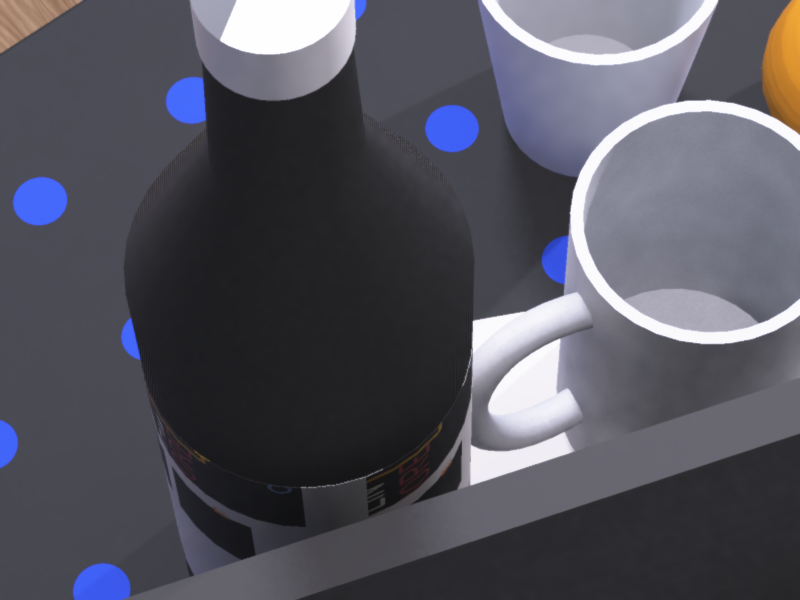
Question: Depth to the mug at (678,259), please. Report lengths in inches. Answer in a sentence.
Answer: The depth at the mug at (678,259) is 32.4 inches.

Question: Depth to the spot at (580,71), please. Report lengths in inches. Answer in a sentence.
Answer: The depth at the spot at (580,71) is 31.0 inches.

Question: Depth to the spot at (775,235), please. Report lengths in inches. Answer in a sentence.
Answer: The depth at the spot at (775,235) is 30.9 inches.

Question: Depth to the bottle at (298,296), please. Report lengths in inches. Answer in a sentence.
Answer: The depth at the bottle at (298,296) is 23.7 inches.

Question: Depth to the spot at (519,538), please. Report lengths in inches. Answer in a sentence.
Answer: The depth at the spot at (519,538) is 25.1 inches.

